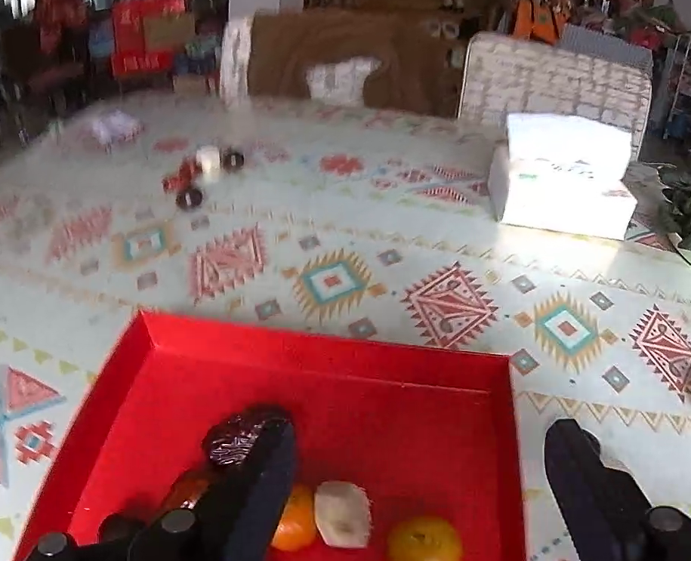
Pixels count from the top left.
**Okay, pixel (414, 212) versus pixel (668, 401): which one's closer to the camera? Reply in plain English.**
Between pixel (414, 212) and pixel (668, 401), the one more in the foreground is pixel (668, 401).

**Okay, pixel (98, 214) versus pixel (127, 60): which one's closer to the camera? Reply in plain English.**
Between pixel (98, 214) and pixel (127, 60), the one more in the foreground is pixel (98, 214).

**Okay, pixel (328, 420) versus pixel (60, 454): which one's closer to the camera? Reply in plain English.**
Between pixel (328, 420) and pixel (60, 454), the one more in the foreground is pixel (60, 454).

